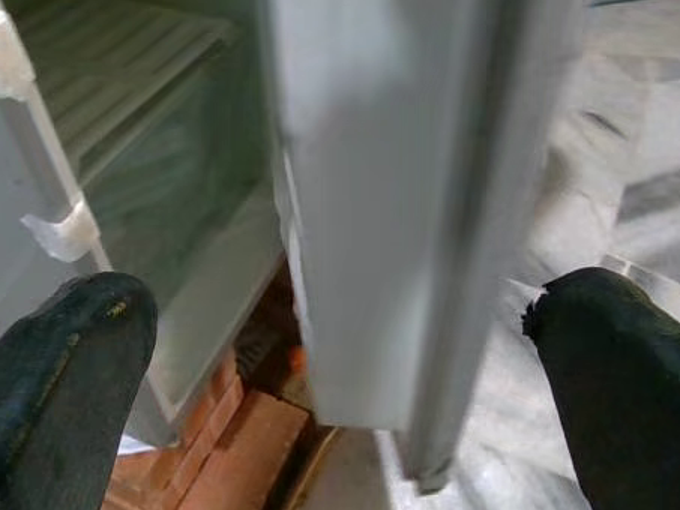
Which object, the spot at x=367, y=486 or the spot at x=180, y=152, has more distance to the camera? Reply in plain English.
The spot at x=367, y=486 is further away.
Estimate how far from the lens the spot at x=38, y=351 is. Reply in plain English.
Its depth is about 6.6 centimeters.
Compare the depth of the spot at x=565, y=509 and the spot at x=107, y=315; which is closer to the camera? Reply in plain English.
The spot at x=107, y=315 is closer.
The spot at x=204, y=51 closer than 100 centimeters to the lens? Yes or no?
yes
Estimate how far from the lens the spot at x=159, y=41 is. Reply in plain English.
Around 60.7 centimeters.
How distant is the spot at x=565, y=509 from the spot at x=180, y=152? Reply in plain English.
It's about 64.4 centimeters.
